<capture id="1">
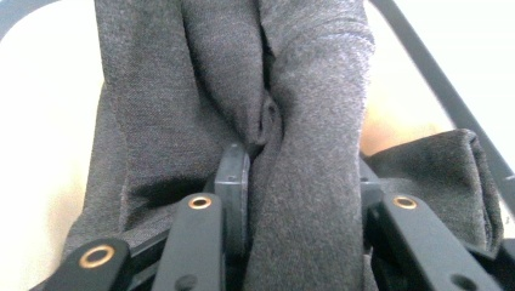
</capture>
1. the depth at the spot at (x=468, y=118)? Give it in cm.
about 9.4 centimeters
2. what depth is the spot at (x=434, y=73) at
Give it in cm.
about 12.2 centimeters
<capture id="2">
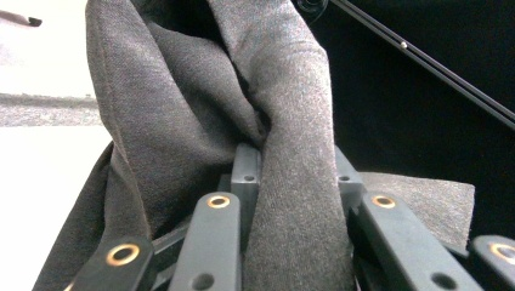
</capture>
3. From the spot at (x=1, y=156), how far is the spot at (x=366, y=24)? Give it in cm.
about 129.9 centimeters
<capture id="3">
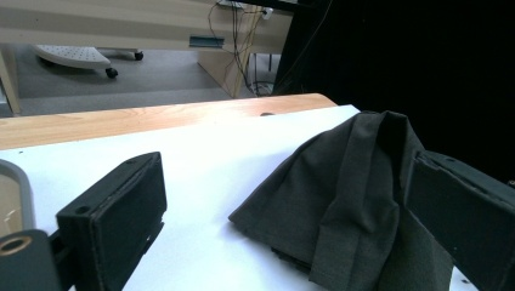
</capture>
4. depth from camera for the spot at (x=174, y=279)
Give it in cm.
about 24.2 centimeters
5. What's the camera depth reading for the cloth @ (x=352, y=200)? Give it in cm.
about 24.8 centimeters
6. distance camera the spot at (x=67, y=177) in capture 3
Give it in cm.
about 29.7 centimeters
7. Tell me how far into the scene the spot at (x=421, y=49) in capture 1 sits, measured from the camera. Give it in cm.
about 12.6 centimeters
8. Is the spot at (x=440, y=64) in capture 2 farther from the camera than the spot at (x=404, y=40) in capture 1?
yes
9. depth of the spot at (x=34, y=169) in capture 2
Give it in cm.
about 32.7 centimeters
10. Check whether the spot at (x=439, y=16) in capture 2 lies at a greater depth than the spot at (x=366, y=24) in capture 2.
no
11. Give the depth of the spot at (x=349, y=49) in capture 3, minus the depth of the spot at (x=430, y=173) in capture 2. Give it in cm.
42.4 centimeters
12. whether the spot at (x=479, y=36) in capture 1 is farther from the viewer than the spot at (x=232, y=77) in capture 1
yes
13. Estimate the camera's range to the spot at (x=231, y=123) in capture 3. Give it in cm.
about 47.1 centimeters
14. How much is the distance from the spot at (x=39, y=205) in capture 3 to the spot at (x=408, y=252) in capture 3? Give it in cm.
about 36.1 centimeters
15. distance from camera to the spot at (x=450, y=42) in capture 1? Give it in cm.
about 26.0 centimeters
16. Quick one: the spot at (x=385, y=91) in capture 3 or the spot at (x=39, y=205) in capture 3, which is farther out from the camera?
the spot at (x=385, y=91) in capture 3
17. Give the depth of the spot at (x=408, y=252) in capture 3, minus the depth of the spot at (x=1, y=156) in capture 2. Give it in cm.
-8.0 centimeters
